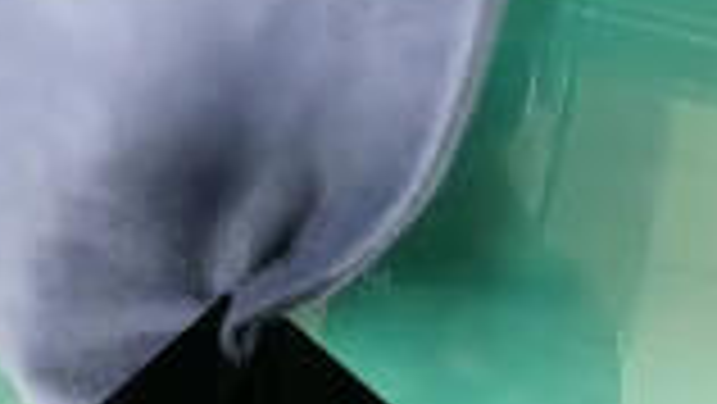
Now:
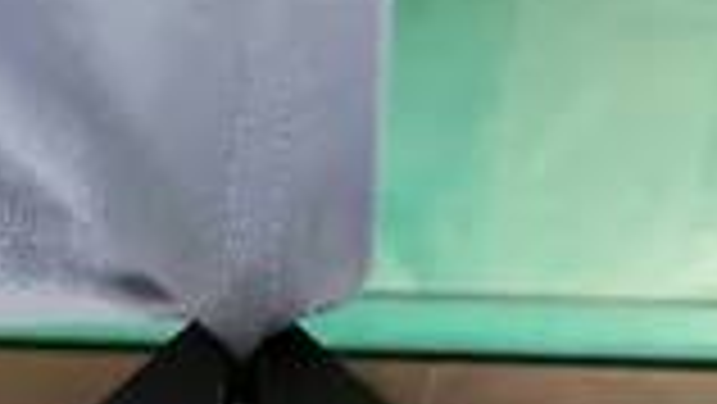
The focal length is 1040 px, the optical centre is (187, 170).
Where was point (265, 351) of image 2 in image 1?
on the gripper
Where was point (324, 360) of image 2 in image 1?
on the gripper
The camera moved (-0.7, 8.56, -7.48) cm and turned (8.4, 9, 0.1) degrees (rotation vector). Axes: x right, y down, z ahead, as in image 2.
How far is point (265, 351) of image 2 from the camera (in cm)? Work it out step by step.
Same point in image 1: it moves with the camera, so can't triangulate
Depth ~ 14.5 cm
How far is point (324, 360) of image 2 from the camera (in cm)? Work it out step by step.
Same point in image 1: it moves with the camera, so can't triangulate
Depth ~ 14.0 cm
